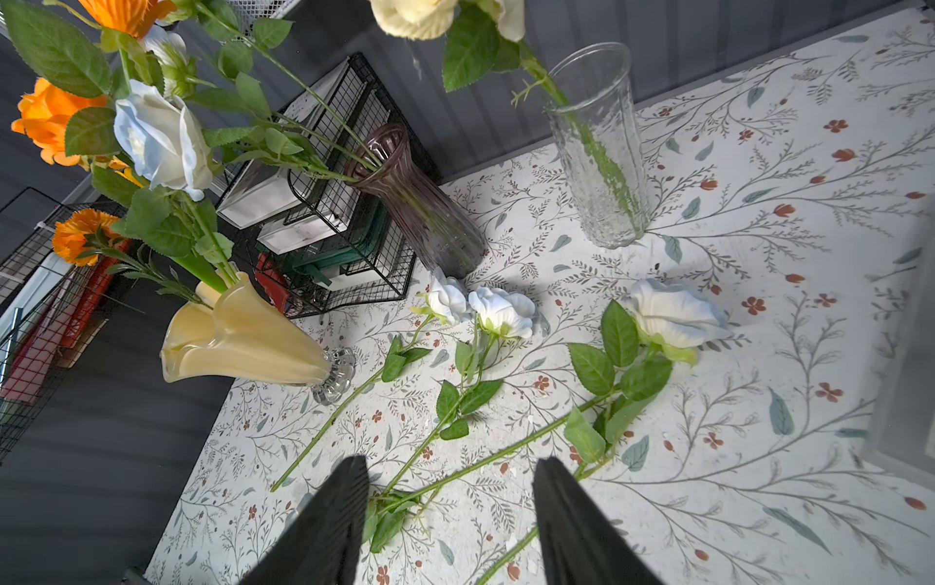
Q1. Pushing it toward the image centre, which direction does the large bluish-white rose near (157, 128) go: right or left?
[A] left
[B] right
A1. B

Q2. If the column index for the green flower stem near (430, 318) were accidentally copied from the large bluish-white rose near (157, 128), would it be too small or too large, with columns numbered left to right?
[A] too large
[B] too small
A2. B

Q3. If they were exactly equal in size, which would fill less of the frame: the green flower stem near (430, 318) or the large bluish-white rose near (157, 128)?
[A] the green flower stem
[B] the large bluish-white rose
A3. A

